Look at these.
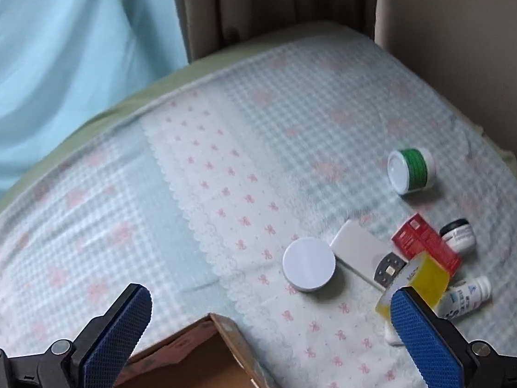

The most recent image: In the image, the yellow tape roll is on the right.
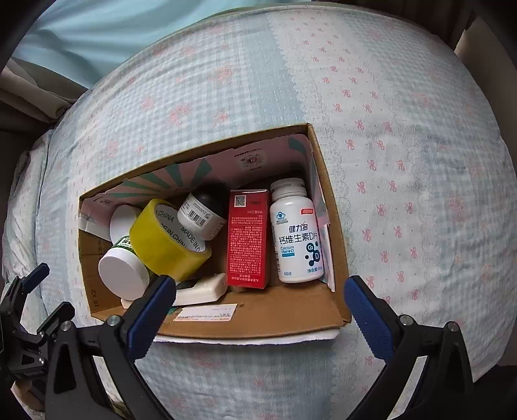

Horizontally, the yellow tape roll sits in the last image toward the left.
